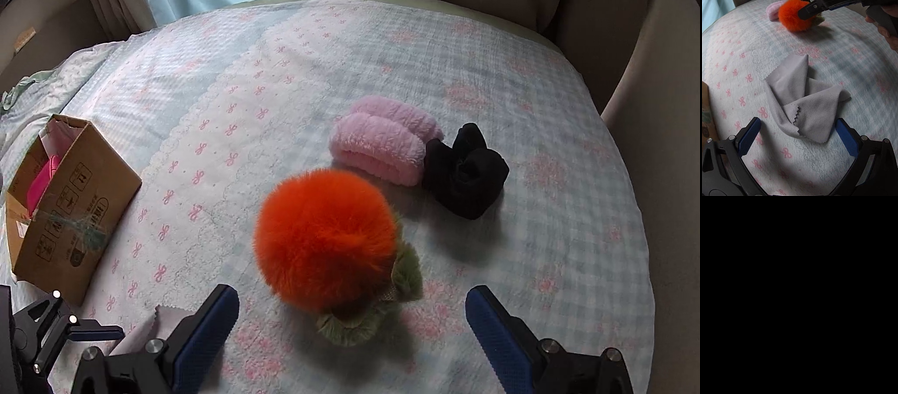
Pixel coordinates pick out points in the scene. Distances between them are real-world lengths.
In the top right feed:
As the crow flies, the spot at x=864, y=70 to the spot at x=742, y=119 is 21.0 centimetres.
Out of the spot at x=751, y=137 and the spot at x=875, y=86, closest to the camera is the spot at x=751, y=137.
The spot at x=773, y=46 sits 14.4 centimetres from the camera.
Seen from the camera, the spot at x=742, y=119 lies at a depth of 11.2 centimetres.
